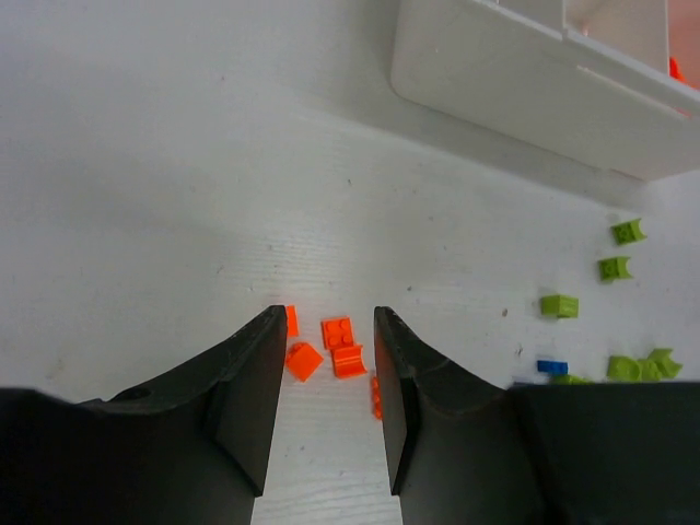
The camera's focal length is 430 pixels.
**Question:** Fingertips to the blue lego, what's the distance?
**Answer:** 189 millimetres away.

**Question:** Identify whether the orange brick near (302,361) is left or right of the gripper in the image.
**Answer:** My answer: left.

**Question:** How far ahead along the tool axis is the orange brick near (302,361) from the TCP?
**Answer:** Around 18 millimetres to go.

